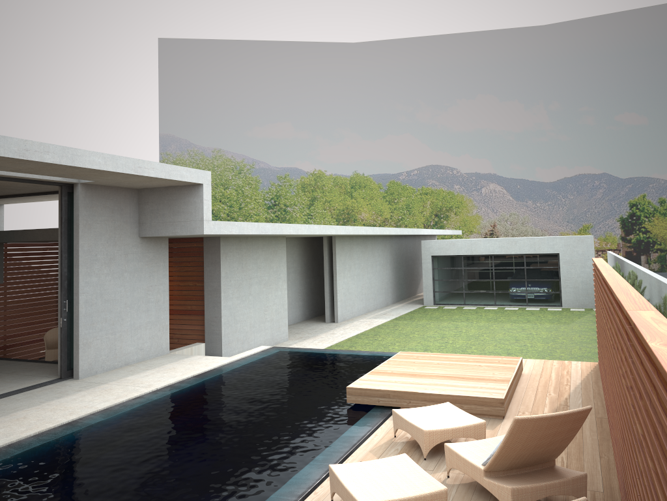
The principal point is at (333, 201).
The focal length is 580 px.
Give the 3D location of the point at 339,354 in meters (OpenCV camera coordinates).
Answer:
(0.11, 2.92, 11.03)

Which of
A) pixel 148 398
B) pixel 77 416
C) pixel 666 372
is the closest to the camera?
pixel 666 372

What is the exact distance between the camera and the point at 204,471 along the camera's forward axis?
5.49 meters

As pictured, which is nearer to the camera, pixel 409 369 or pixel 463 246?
pixel 409 369

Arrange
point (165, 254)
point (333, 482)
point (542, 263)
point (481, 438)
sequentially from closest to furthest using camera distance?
point (333, 482)
point (481, 438)
point (165, 254)
point (542, 263)

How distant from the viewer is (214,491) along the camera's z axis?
5.06m

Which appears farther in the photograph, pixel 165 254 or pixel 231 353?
pixel 231 353

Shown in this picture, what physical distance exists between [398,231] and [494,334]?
249 inches

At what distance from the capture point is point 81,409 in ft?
25.4

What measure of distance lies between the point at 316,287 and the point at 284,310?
5599 millimetres

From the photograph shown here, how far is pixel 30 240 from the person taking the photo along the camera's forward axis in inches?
477

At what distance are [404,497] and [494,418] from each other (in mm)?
3014

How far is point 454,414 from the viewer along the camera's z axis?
20.1 ft

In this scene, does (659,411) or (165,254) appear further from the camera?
(165,254)

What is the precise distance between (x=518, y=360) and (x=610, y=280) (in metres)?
4.25

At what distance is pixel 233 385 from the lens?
887 centimetres

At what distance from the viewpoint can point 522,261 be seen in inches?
919

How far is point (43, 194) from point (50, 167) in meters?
3.71

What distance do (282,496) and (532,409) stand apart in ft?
12.0

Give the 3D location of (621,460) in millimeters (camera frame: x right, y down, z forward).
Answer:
(2252, 2023, 4508)

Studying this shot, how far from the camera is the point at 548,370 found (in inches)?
360

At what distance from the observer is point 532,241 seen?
23123mm

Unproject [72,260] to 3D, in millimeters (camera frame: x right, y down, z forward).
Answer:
(-4444, 995, 9806)
